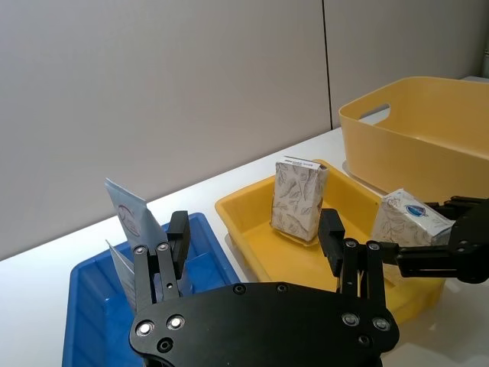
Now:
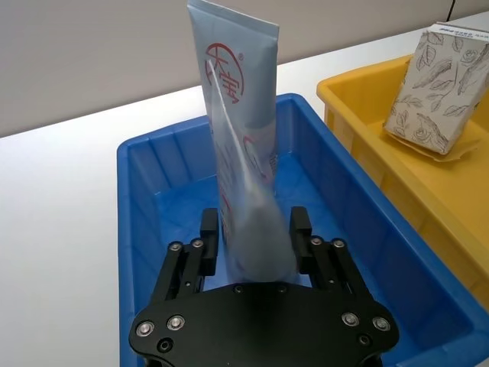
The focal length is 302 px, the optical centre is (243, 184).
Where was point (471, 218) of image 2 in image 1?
[331, 286]
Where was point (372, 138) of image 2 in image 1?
[243, 241]
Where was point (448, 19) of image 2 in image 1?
[332, 127]
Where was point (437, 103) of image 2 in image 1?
[295, 206]
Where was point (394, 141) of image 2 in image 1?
[279, 233]
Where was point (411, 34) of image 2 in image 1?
[306, 142]
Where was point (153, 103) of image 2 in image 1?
[109, 223]
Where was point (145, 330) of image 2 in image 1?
on the gripper
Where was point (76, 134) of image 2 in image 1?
[45, 257]
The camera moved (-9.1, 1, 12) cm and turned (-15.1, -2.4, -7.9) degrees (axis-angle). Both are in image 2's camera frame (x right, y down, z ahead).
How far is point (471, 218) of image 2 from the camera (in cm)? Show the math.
In image 1: (331, 286)
Lens distortion: small
With the camera's turn undone = (331, 286) rotated by (15.1, 2.4, 7.9) degrees = (331, 215)
Shift in x = 331 - 471 = -140 px
Pixels from centre = 331 - 243 = 88 px
Depth = (focal length * move right - pixels from centre * move ahead) / shift = (302 * (-9.1) - 88 * 12) / (-140) = (-2748.2 - 1056) / (-140) = -3804.2 / (-140) = 27.2 cm
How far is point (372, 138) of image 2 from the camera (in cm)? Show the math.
In image 1: (243, 241)
Lens distortion: small
With the camera's turn undone = (243, 241) rotated by (15.1, 2.4, 7.9) degrees = (253, 161)
Shift in x = 253 - 372 = -119 px
Pixels from centre = 253 - 243 = 10 px
Depth = (focal length * move right - pixels from centre * move ahead) / shift = (302 * (-9.1) - 10 * 12) / (-119) = (-2748.2 - 120) / (-119) = -2868.2 / (-119) = 24.1 cm
